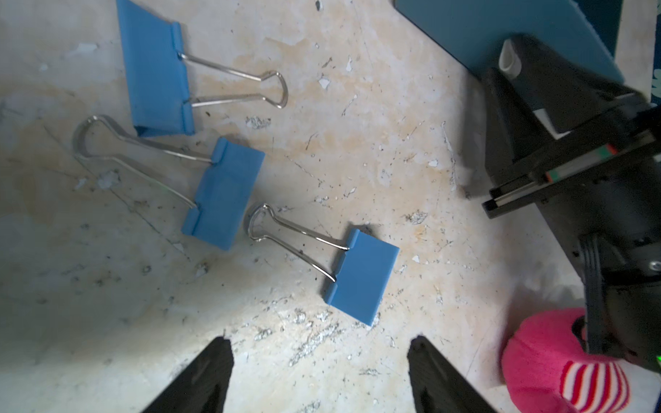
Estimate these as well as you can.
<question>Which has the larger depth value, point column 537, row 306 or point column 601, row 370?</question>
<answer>Point column 537, row 306</answer>
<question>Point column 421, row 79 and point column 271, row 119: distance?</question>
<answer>Approximately 13.2 centimeters</answer>
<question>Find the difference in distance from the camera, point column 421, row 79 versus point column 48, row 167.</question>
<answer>Approximately 9.9 centimeters</answer>
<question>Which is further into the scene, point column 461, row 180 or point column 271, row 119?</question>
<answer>Point column 461, row 180</answer>
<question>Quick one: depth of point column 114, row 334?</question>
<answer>Approximately 11.3 centimeters</answer>
